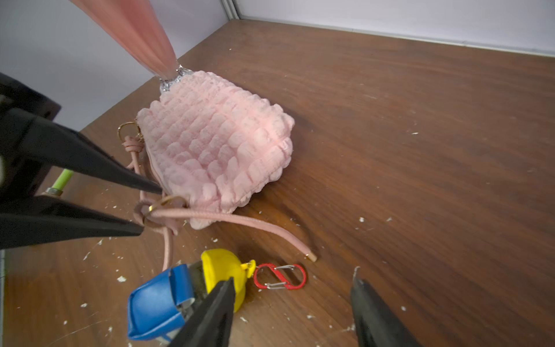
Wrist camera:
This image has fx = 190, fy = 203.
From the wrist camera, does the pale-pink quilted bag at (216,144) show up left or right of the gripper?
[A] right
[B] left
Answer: B
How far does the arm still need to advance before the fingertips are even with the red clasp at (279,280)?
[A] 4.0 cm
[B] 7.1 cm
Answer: B
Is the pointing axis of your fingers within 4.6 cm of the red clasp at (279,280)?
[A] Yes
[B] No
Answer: B
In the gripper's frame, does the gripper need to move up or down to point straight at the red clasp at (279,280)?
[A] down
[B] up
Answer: A
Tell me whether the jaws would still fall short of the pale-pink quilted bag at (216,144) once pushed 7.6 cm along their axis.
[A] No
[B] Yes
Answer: B
